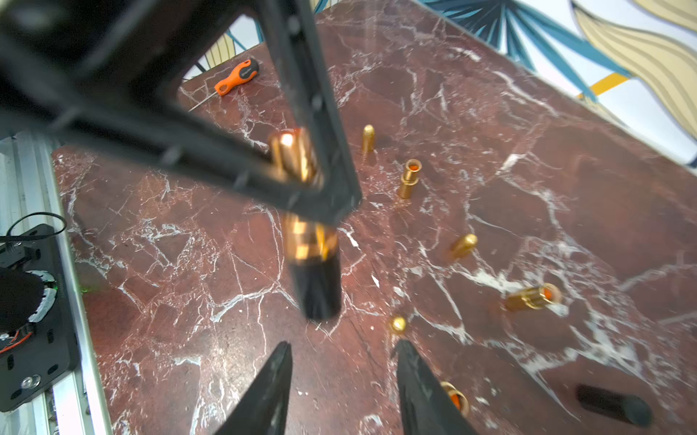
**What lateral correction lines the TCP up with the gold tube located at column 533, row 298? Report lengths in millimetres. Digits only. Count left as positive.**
-177

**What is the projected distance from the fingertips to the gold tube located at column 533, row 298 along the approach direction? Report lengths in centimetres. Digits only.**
11.1

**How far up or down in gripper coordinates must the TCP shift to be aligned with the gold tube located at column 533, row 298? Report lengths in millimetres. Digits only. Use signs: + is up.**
-79

